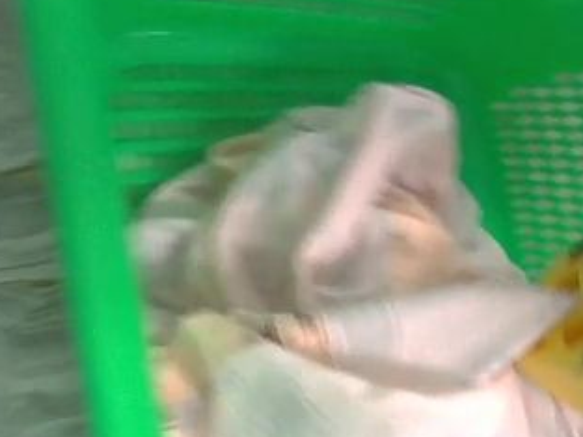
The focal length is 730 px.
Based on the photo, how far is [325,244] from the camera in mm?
243

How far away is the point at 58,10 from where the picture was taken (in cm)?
18.3

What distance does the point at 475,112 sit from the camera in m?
0.378

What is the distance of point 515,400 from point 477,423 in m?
0.018

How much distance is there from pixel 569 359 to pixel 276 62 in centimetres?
17.7

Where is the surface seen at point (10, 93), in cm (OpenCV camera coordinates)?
(-9.4, -4.2, 26.8)

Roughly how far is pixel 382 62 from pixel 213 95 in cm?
9.2

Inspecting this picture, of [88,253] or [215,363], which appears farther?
[215,363]

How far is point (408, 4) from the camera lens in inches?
12.75

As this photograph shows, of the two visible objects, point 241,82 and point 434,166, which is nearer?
point 434,166

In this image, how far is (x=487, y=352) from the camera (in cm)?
22.2

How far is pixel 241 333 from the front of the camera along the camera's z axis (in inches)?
9.18

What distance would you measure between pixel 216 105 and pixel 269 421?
0.442 feet

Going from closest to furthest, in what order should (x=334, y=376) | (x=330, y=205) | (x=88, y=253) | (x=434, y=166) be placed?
(x=88, y=253) < (x=334, y=376) < (x=330, y=205) < (x=434, y=166)

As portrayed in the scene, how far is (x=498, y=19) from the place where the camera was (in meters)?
0.336

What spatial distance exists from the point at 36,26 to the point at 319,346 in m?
0.115

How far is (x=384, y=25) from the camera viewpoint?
33.4cm

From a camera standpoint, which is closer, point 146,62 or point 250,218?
point 250,218

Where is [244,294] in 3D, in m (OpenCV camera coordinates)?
(-0.015, 0.025, 0.248)

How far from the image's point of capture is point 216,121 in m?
0.302

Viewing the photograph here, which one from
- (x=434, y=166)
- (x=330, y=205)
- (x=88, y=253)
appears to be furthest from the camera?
(x=434, y=166)

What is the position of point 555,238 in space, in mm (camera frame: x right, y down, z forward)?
(131, 10, 350)

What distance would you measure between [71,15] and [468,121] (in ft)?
0.781
